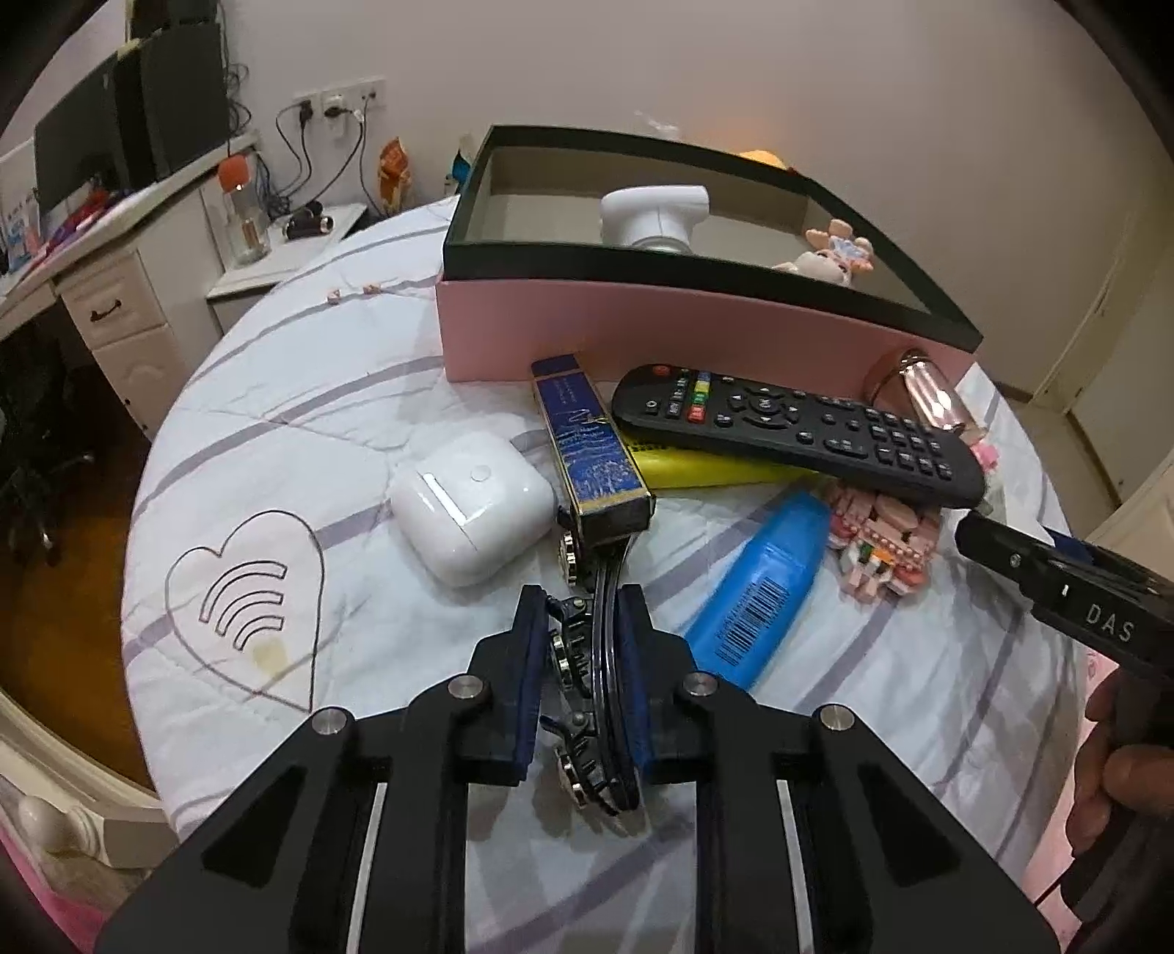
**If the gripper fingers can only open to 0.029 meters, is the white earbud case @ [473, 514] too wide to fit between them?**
yes

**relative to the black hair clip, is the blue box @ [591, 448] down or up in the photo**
up

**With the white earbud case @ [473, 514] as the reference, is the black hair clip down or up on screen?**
down

